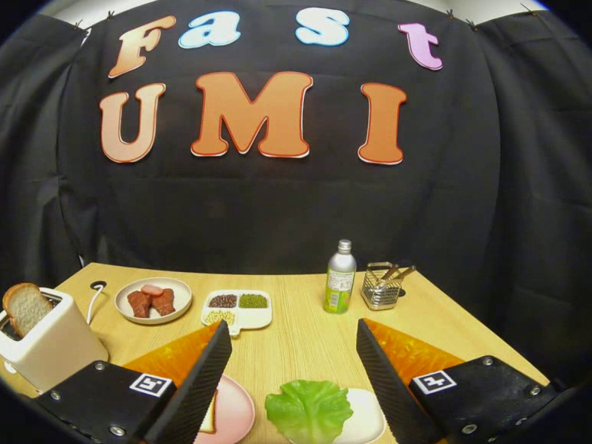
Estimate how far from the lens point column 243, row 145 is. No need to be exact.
about 0.71 m
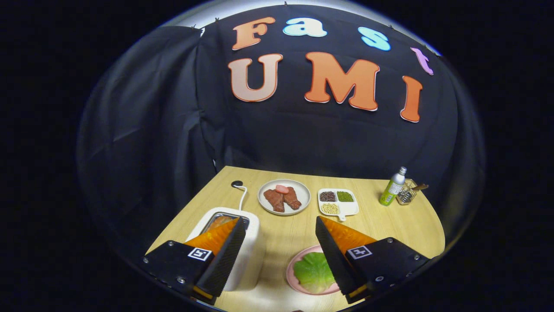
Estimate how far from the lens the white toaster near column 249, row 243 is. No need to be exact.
about 0.20 m
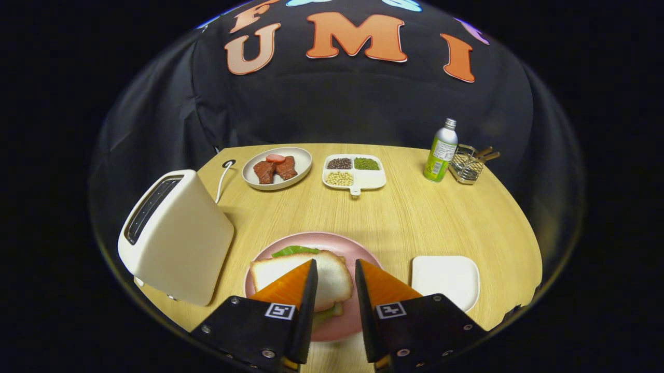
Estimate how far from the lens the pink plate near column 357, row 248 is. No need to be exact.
about 0.25 m
